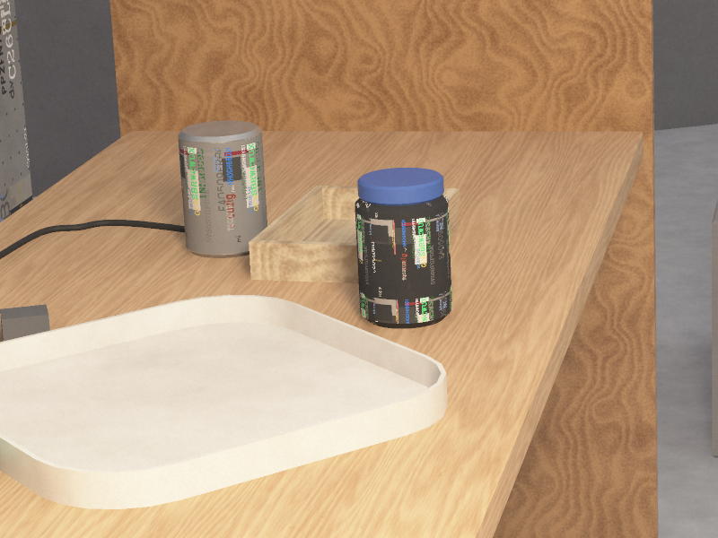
* **farther one between the can at <222, 186> and point <235, 458>:** the can at <222, 186>
* **the block at <23, 321> camera range:** 5.6 feet
* **camera range to the jar at <403, 247>:** 5.5 feet
* **Euclidean distance point <456, 123> to point <639, 399>:** 1.2 feet
* **further back: point <410, 420> or point <574, 514>:** point <574, 514>
